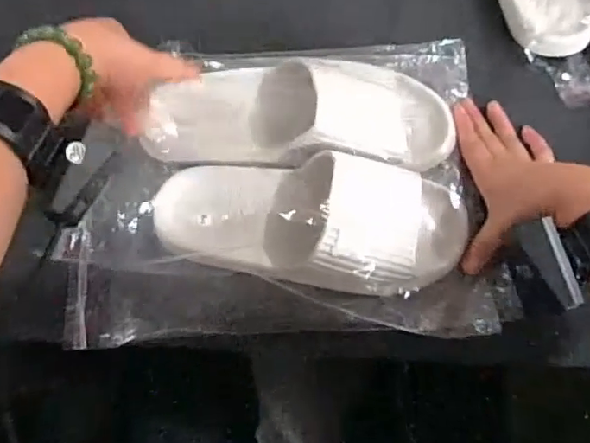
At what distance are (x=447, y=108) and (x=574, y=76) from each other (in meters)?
0.144

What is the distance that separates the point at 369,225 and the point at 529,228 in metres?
0.121

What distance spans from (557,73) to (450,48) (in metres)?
0.112

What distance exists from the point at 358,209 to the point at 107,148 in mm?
196

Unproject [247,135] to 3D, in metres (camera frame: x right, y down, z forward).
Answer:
(-0.044, -0.079, 0.500)

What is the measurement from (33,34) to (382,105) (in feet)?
0.936

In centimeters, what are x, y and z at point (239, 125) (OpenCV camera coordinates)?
(-5.1, -8.9, 50.3)

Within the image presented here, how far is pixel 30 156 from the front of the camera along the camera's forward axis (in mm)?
337

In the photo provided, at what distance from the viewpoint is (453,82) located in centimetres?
54.6

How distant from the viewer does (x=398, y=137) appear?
1.586 ft

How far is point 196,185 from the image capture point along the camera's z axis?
48.8cm

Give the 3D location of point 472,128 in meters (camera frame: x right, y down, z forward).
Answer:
(0.168, -0.088, 0.512)

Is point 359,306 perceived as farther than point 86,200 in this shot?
Yes

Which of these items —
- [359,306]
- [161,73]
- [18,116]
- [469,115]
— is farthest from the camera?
[469,115]

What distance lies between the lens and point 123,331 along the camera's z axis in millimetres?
463

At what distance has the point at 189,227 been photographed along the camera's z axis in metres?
0.479

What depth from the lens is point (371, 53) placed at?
1.824ft

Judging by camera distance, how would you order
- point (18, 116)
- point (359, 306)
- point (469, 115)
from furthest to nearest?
point (469, 115)
point (359, 306)
point (18, 116)

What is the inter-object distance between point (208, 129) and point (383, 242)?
189mm

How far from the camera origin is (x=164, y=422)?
551 millimetres

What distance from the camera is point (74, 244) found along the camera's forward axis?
0.484 meters

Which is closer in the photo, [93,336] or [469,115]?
[93,336]

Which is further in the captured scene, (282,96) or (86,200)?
(282,96)
